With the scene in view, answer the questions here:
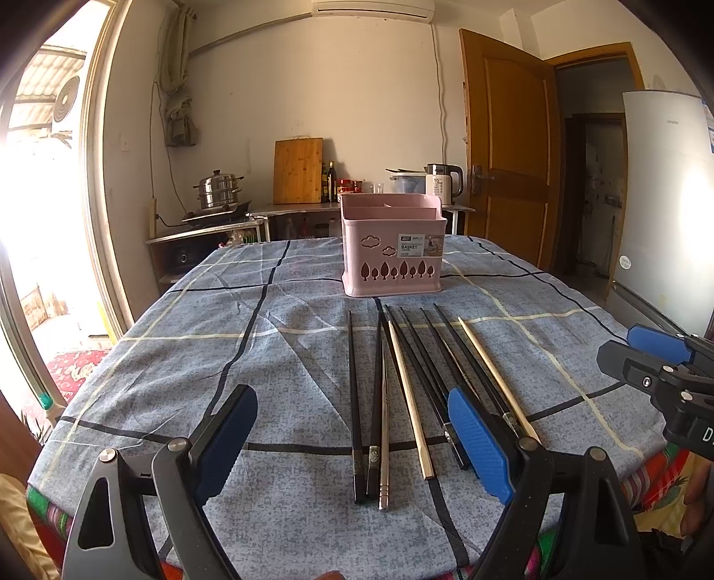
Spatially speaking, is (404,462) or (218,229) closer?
(404,462)

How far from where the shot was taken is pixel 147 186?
1.11m

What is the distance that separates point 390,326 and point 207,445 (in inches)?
10.14

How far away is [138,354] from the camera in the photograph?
0.26 m

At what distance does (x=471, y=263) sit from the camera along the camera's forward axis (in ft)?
1.69

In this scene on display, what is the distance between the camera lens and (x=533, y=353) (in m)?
0.25

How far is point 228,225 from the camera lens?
1225 millimetres

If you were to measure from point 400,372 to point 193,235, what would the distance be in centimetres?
142.0

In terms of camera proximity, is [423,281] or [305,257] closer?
[423,281]

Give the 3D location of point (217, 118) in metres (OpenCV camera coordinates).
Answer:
(-0.918, -1.303, 1.334)

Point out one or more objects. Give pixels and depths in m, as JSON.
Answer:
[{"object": "pink utensil basket", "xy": [393, 245], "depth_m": 0.367}, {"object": "cloth-covered desk", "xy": [179, 356], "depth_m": 0.262}]

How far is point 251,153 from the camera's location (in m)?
1.50

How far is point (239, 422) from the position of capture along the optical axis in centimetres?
8.9

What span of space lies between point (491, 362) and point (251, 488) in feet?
0.77

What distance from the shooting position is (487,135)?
1223mm

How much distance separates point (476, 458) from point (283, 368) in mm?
202

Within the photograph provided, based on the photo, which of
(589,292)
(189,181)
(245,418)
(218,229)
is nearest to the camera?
(245,418)

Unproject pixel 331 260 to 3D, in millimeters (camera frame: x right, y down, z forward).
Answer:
(-44, -102, 532)
